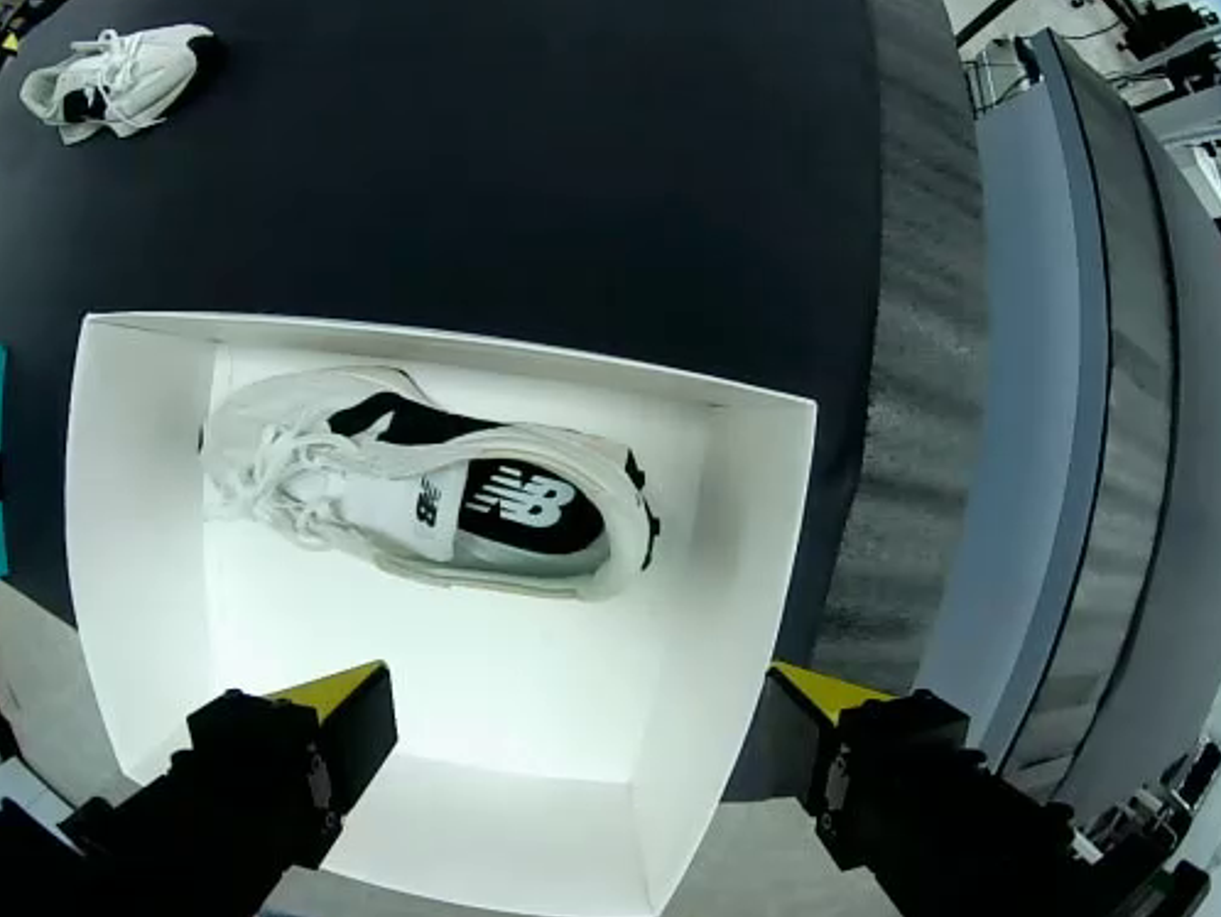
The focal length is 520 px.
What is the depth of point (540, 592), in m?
0.255
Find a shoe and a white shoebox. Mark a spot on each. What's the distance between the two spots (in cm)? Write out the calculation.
Shoe: pixel (337, 457), depth ≈ 24.3 cm
White shoebox: pixel (572, 731), depth ≈ 35.1 cm
Gap in the image plane ≈ 23.1 cm
Depth gap = 35.1 − 24.3 = 10.8 cm
Straight-line distance = √(gap in the image plane² + depth gap²) = √(23.1² + 10.8²) = 25.5 cm
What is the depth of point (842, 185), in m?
0.312
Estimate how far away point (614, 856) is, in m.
0.281
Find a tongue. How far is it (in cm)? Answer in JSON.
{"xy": [415, 513], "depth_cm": 24.6}
